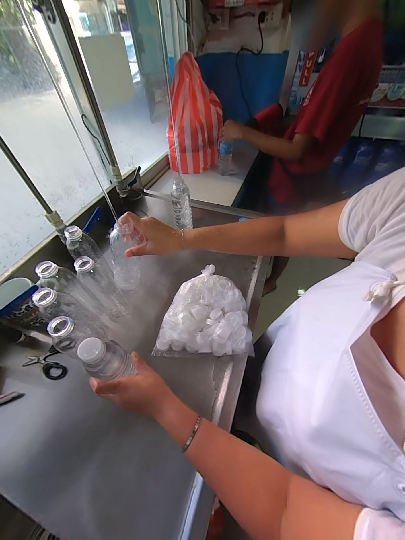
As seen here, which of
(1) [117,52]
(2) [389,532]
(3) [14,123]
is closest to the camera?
(2) [389,532]

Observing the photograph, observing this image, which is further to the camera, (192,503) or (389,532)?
(192,503)

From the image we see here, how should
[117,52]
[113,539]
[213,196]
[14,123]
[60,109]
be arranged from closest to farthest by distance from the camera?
[113,539], [14,123], [60,109], [117,52], [213,196]

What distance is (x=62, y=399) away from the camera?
1.406 feet

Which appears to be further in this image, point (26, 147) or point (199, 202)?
point (199, 202)

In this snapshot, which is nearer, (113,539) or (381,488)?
(381,488)

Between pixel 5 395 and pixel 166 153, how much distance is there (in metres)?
1.077

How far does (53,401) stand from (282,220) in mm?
607

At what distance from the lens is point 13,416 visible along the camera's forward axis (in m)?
0.414

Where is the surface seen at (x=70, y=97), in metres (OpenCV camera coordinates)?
(-0.407, -0.534, 0.620)

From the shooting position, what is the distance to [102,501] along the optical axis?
340mm

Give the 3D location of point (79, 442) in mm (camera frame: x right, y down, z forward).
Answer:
(-230, 323, 382)

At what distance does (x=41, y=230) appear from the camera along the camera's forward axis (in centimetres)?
63.3

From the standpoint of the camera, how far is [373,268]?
0.224 metres

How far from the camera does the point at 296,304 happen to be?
0.330 metres

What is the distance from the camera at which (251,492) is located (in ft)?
0.838

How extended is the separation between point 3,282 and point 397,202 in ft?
2.435

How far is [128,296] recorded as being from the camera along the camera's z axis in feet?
1.832

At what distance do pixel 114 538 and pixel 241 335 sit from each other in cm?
37.5

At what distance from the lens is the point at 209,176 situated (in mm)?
1038

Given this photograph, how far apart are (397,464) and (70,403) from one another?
51.8cm

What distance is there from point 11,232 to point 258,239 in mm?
663

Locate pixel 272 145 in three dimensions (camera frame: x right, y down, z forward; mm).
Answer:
(271, -478, 769)
